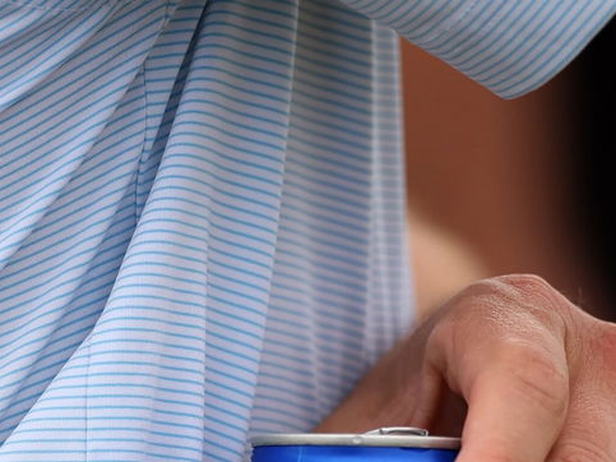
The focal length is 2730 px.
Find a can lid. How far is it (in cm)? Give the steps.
Location: (362, 438)
Opposite edges: (251, 438), (457, 439)
Size in the image = √((457 - 251)² + (439 - 438)²) = 206 px
Physical size ≈ 4.6 cm
Depth = focal length × physical size / size in the image = 2730 × 4.6 / 206 = 61.0 cm
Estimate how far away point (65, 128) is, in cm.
63.6
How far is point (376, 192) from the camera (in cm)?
72.6
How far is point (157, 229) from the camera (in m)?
0.644
